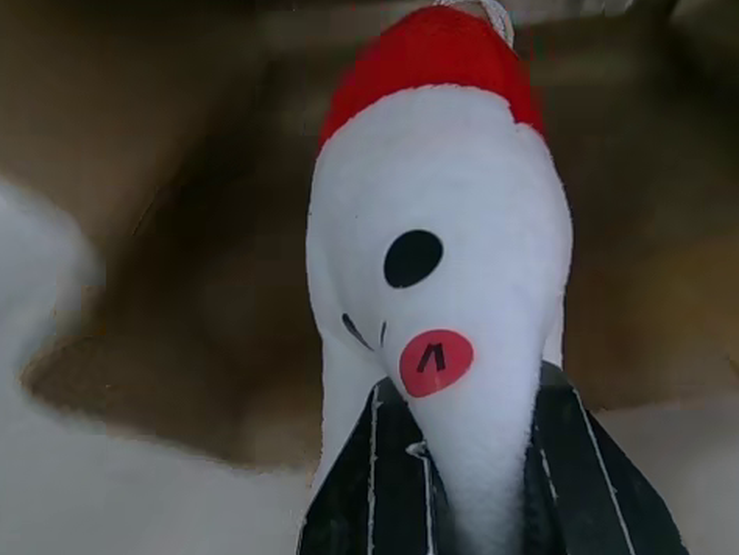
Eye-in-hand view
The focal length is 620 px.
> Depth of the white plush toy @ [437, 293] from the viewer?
0.072 meters.
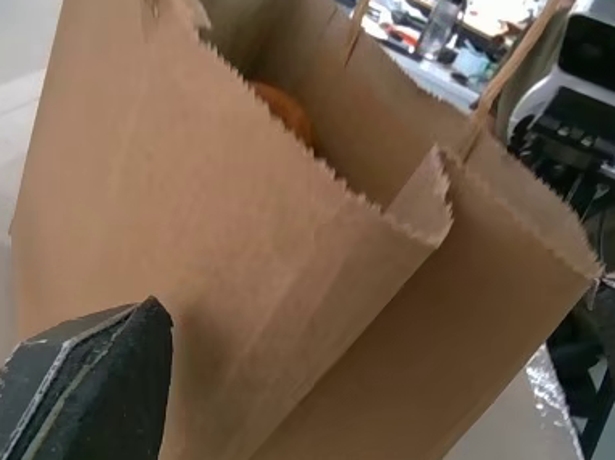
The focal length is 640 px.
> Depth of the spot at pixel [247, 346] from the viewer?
0.091 meters.
